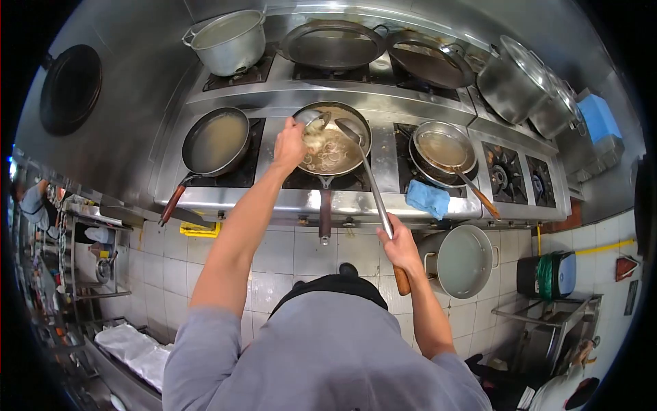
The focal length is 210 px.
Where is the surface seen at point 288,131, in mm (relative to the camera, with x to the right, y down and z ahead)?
(-98, -175, 462)

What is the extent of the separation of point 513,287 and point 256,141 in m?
2.282

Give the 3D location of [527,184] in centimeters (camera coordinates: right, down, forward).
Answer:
(101.9, -11.8, 72.7)

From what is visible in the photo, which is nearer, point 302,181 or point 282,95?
point 302,181

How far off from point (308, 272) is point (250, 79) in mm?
1157

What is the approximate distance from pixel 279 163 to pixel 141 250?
1818 millimetres

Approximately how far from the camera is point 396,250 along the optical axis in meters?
0.424

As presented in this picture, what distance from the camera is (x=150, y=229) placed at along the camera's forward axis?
1281 millimetres

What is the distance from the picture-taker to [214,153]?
0.677 metres

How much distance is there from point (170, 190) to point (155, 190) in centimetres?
9.4

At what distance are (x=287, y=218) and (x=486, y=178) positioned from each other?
46.31 inches

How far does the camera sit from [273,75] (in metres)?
0.706

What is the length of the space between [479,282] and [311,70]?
1.195m

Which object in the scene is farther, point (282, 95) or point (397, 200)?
point (282, 95)

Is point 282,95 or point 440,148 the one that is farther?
point 282,95

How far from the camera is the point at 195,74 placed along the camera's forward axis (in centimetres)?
80.8

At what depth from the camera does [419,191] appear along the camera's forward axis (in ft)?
2.156

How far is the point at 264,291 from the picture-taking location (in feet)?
4.305

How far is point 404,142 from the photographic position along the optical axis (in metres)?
0.741

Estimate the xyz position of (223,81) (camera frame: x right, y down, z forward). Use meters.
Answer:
(-0.468, -0.546, 0.703)

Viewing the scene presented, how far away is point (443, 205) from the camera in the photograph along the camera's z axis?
66.2 centimetres
